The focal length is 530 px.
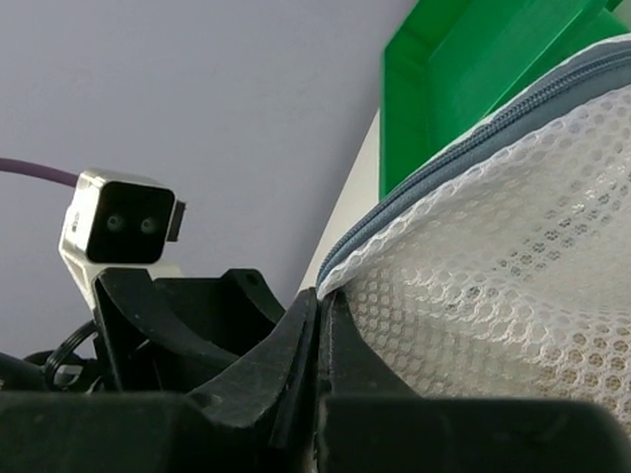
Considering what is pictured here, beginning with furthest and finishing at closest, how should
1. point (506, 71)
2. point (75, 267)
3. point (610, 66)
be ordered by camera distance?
point (506, 71) > point (75, 267) > point (610, 66)

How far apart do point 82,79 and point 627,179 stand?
0.768 m

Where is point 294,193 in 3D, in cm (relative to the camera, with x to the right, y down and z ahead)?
(-3.2, -6.9, 84.7)

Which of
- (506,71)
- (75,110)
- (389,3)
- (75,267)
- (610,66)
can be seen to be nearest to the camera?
(610,66)

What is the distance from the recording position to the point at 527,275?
135mm

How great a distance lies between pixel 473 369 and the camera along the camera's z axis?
0.443 ft

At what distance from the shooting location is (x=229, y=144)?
2.673 ft

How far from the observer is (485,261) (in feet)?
0.440

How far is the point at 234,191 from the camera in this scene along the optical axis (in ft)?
2.679

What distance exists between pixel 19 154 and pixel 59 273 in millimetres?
169

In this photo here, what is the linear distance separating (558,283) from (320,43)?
0.800m

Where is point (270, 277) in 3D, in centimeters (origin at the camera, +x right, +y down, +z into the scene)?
(-7.0, 6.4, 83.4)

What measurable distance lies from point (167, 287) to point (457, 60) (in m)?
0.515

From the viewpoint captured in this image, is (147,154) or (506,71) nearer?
(506,71)

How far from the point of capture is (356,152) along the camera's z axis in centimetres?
88.1

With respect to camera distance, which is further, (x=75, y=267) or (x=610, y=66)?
(x=75, y=267)

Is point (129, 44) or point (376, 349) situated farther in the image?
point (129, 44)

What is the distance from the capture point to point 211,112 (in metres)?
0.807

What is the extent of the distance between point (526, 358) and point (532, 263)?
25 millimetres

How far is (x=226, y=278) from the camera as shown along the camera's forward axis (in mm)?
273

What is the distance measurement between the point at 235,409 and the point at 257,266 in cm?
76.2

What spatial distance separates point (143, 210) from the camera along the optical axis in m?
0.267

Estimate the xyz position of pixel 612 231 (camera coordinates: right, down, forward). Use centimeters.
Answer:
(7.8, -0.1, 13.3)
